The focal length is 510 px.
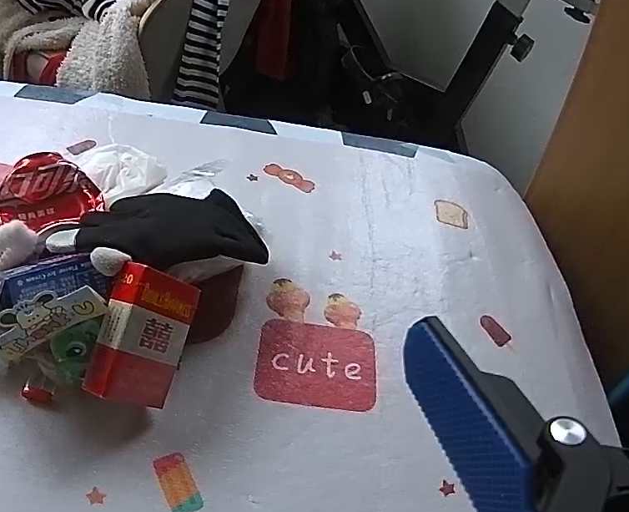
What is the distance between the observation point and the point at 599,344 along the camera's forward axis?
643 mm

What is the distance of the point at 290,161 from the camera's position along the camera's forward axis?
0.59m

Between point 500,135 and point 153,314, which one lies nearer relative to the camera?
point 153,314

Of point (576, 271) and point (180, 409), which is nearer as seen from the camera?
point (180, 409)

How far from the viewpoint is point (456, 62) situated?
122.7 centimetres

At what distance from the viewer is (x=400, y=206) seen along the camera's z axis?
0.57m

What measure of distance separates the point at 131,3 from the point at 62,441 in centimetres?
66.6

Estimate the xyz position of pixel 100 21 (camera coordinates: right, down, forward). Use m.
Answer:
(-0.365, -0.410, 0.776)

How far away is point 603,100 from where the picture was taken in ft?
1.76

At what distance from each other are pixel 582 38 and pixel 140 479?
1.17 metres

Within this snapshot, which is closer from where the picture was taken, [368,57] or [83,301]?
[83,301]

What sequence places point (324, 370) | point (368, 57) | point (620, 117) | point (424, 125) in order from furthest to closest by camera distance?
point (424, 125)
point (368, 57)
point (620, 117)
point (324, 370)

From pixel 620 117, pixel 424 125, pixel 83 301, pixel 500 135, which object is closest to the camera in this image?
pixel 83 301

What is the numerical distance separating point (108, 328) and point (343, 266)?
0.24m

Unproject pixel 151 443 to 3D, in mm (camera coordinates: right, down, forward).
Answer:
(-103, 130, 320)

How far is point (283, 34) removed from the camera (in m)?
1.00

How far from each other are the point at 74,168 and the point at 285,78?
2.497 feet

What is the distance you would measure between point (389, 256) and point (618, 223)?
330 millimetres

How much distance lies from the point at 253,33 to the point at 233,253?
0.74 m

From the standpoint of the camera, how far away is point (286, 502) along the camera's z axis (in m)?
0.31

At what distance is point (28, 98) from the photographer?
0.60 m

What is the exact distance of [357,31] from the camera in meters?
1.10

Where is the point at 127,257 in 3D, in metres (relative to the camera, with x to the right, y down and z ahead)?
(-0.120, 0.002, 0.318)
